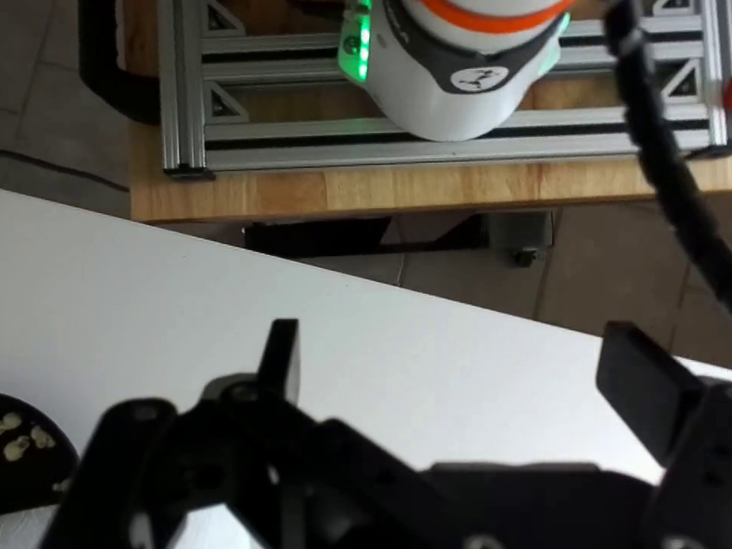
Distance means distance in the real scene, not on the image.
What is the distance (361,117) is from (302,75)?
2.52 inches

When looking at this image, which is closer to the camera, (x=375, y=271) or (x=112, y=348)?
(x=112, y=348)

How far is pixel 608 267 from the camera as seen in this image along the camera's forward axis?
1251 millimetres

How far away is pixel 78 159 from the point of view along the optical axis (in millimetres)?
1238

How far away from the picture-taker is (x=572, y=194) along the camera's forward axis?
0.517 meters

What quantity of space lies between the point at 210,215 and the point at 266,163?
73 millimetres

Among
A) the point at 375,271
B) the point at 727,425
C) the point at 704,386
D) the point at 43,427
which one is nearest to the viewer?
the point at 727,425

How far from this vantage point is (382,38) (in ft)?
1.268

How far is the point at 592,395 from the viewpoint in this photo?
19.86 inches

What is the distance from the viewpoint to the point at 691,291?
1.254 m

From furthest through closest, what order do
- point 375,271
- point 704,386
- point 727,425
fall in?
point 375,271 → point 704,386 → point 727,425

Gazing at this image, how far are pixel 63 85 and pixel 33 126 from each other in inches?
4.56

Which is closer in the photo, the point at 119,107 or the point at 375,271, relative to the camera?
the point at 119,107

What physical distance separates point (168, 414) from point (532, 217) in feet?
3.752

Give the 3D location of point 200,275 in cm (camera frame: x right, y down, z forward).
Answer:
(-14.8, 0.1, 49.4)

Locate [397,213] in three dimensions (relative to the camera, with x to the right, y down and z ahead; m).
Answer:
(0.030, -0.059, 0.543)

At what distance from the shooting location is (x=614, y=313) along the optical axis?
1.246 metres

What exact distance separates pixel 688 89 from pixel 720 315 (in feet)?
3.089

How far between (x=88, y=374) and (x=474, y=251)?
2.979 feet

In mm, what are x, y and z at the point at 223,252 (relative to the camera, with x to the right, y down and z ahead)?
(-128, -19, 496)

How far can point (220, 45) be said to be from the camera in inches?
19.04

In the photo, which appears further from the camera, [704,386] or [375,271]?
[375,271]

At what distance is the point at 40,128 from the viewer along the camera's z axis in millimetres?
1237
